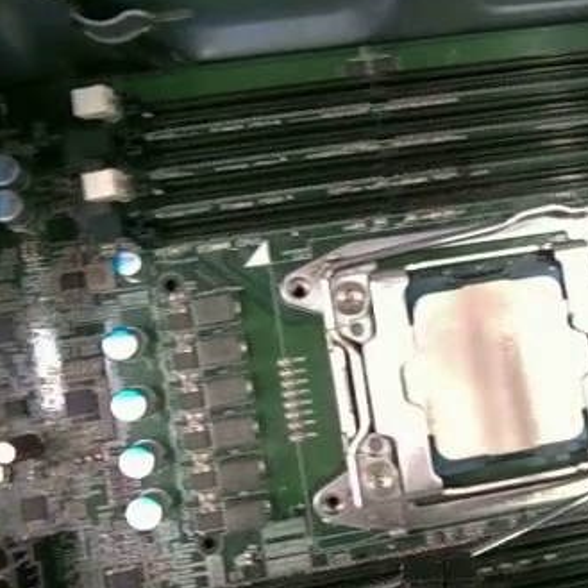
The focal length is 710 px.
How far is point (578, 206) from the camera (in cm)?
19.3
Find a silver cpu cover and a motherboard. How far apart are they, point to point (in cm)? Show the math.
Silver cpu cover: at (495, 367), depth ≈ 18.0 cm
Motherboard: at (202, 344), depth ≈ 17.4 cm
Offset in the image plane ≈ 7.3 cm
Depth offset = 18.0 - 17.4 = 0.6 cm
Straight-line distance = √(offset in the image plane² + depth offset²) = √(7.3² + 0.6²) = 7.3 cm
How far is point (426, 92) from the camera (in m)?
0.189
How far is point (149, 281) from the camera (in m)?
0.181
